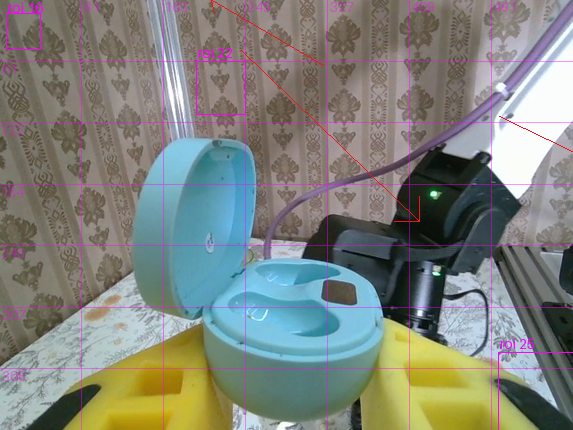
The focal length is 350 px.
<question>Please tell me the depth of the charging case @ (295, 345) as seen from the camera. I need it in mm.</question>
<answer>67</answer>
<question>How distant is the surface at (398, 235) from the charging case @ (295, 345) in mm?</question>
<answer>234</answer>
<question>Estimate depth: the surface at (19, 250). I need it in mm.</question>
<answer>527</answer>
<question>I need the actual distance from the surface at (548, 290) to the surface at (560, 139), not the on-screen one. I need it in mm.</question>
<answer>275</answer>
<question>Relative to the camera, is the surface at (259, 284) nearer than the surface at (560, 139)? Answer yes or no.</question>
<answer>yes</answer>
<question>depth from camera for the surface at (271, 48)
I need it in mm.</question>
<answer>733</answer>
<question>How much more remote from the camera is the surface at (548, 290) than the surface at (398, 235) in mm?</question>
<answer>286</answer>
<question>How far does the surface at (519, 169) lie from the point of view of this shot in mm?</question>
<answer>268</answer>
